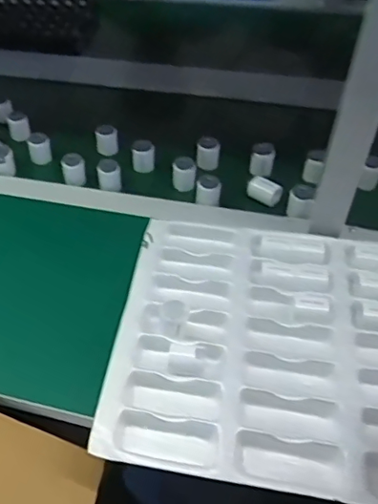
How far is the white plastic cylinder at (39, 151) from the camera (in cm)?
85.9
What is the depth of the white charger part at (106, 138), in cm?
86.0
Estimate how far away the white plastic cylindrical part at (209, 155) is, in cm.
82.6
